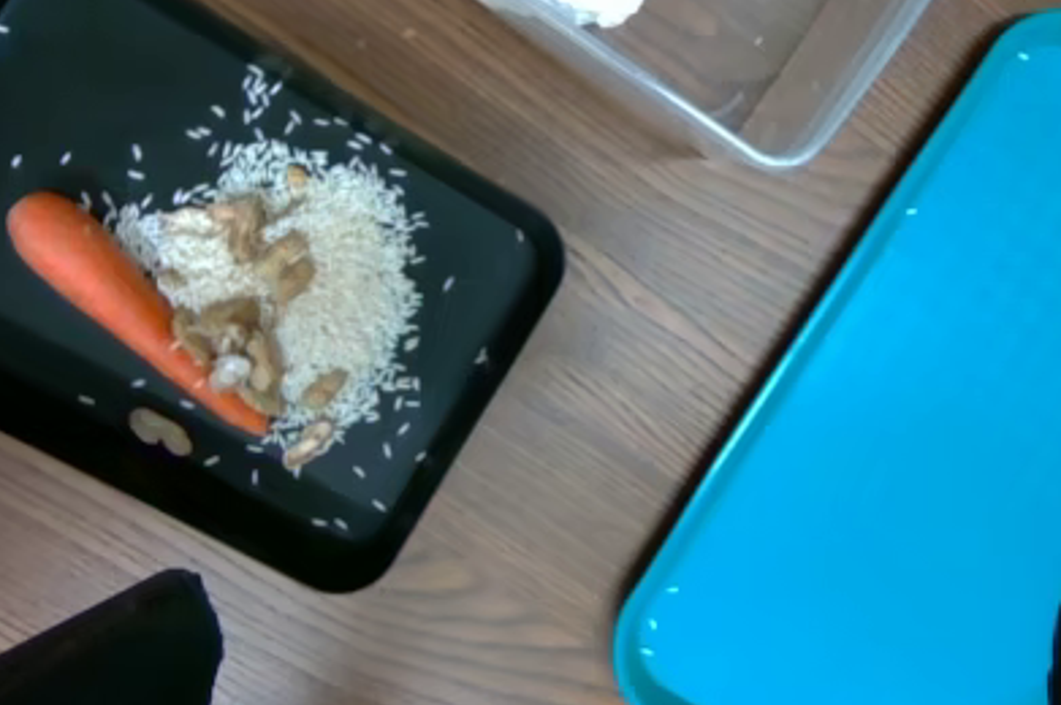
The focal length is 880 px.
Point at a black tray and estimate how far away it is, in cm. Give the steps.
Pixel: (42, 61)
Edge pixels: (41, 449), (281, 55)
Span in pixels = √((281 − 41)² + (449 − 55)²) = 461 px
Actual span ≈ 20.0 cm
Depth = focal length × actual span / span in pixels = 880 × 20.0 / 461 = 38.2 cm
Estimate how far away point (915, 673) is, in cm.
46.2
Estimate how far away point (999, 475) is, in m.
0.461
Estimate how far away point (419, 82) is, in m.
0.398
